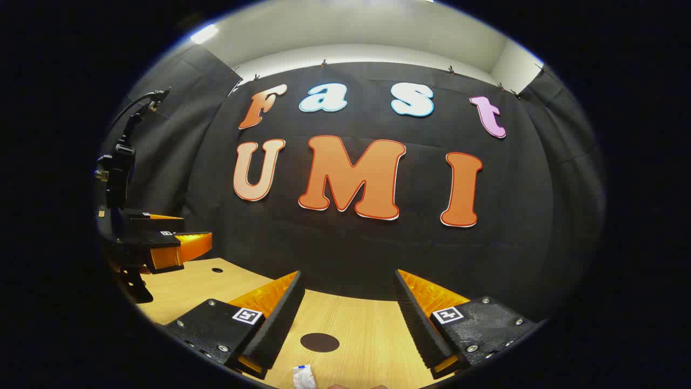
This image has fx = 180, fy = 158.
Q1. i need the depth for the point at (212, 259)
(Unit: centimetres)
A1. About 59.3 cm.

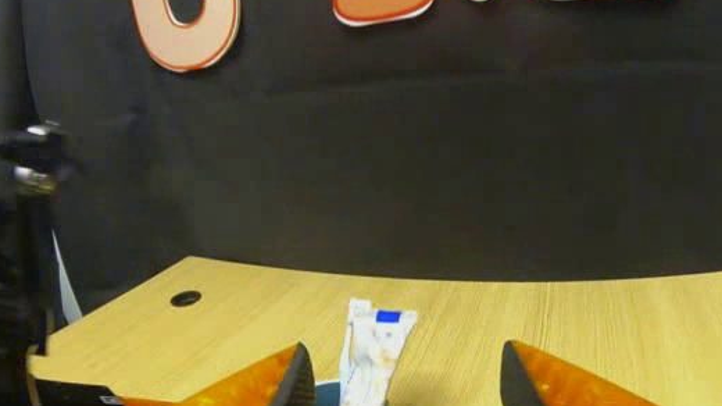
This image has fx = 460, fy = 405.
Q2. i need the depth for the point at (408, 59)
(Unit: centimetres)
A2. About 43.7 cm.

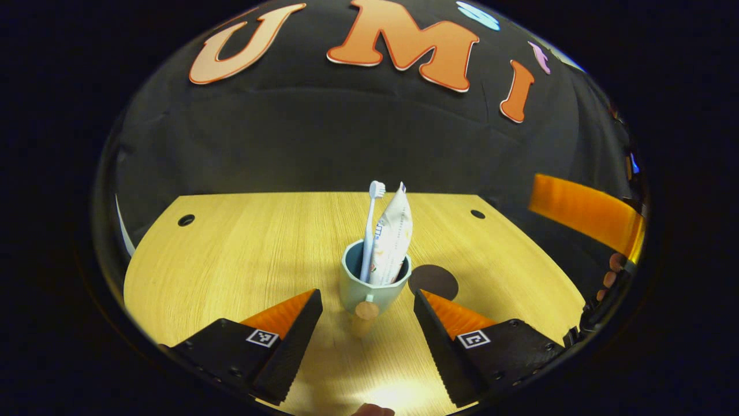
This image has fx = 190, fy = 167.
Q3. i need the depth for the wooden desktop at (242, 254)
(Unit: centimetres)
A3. About 30.1 cm.

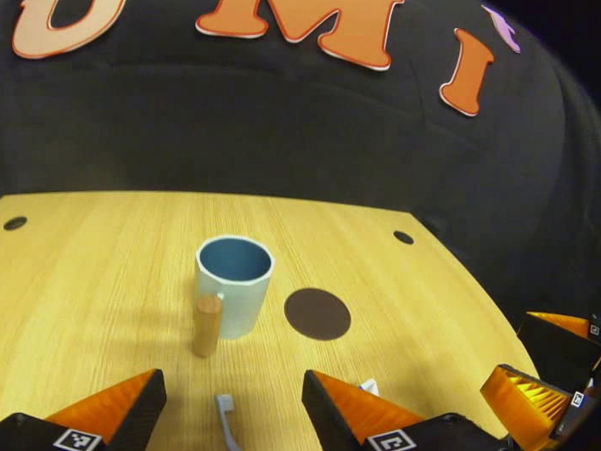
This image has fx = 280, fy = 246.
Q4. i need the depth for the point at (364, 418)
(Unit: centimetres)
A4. About 8.0 cm.

